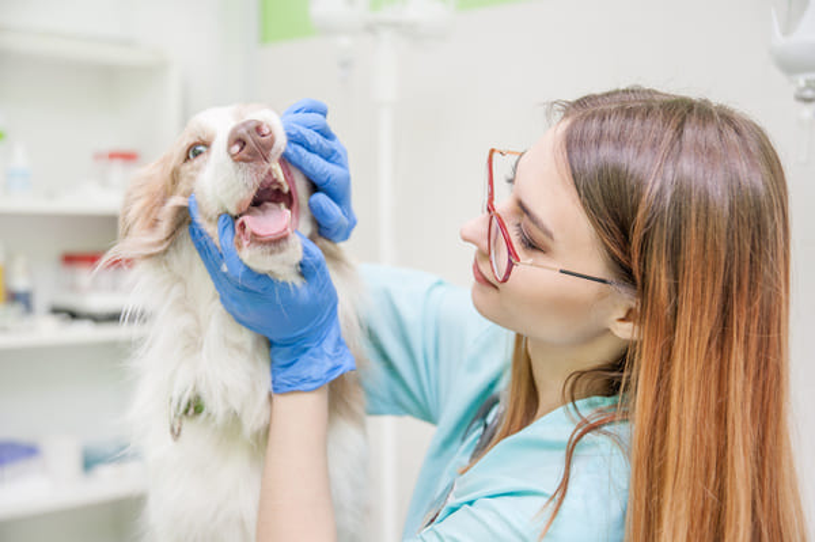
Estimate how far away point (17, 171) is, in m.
1.94
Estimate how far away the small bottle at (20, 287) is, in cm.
201.8
